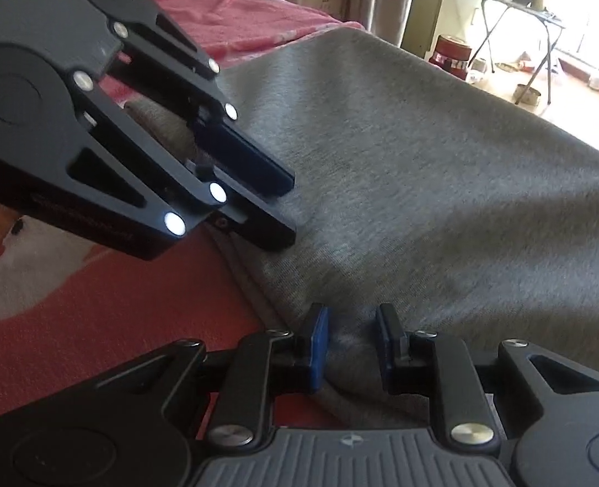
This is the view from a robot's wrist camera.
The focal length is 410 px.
Measured from the camera, the surface at (460,85) is 275 millimetres away.
From the lens, the surface at (327,224) is about 199 millimetres away.
The distance between the lens and the surface at (543,359) is 79 millimetres.
distance from the surface at (180,384) to the surface at (543,359) is roughly 78 millimetres
